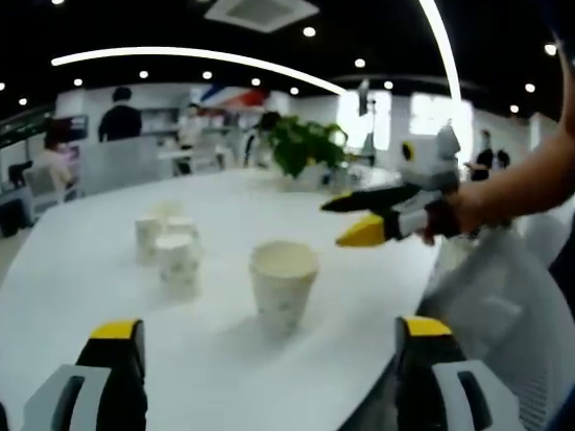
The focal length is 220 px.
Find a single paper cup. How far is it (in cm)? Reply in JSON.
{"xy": [283, 283], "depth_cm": 19.4}
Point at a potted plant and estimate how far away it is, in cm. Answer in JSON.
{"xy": [307, 145], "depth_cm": 76.8}
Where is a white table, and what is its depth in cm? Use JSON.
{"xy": [95, 272], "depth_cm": 31.7}
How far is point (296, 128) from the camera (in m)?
0.801
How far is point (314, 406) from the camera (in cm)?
14.9
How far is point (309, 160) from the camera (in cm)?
81.2
